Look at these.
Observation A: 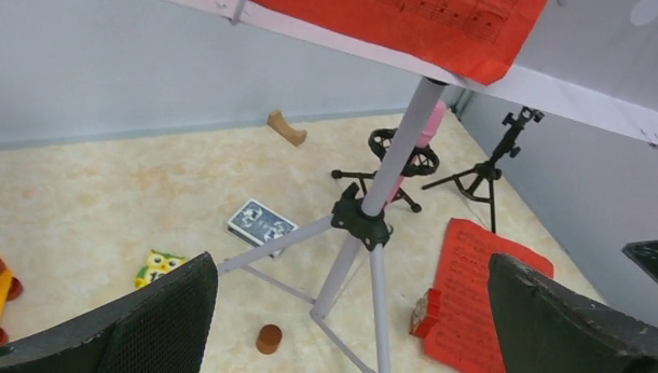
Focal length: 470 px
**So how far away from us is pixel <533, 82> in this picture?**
Close to 291 millimeters.

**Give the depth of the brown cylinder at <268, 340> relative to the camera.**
The camera is 581 millimeters from the brown cylinder at <268, 340>.

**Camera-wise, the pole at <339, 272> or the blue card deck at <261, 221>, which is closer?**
That would be the pole.

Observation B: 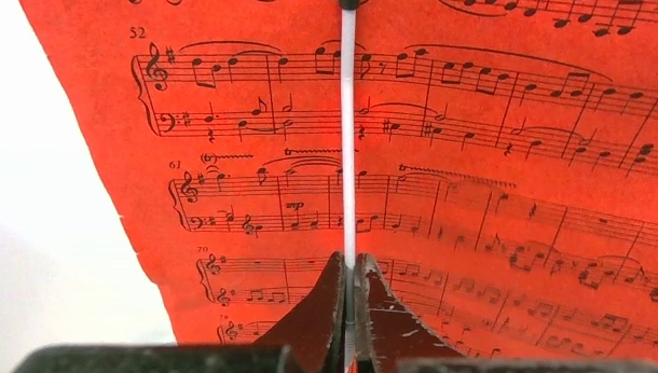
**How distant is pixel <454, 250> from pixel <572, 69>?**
About 70 millimeters, straight-line.

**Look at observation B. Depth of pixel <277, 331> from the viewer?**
85 millimeters.

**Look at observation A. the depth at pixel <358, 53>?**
Maybe 247 millimeters.

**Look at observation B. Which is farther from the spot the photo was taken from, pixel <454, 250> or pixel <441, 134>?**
That would be pixel <454, 250>.

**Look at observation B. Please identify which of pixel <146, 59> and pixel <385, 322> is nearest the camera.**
Pixel <385, 322> is in front.

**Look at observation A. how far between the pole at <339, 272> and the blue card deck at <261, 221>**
Somewhere around 223 millimeters.

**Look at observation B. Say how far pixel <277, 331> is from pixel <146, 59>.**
They're about 76 millimeters apart.

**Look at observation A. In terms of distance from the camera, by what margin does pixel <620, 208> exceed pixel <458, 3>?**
By about 583 millimeters.

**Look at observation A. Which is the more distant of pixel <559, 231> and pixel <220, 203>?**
Looks like pixel <559, 231>.

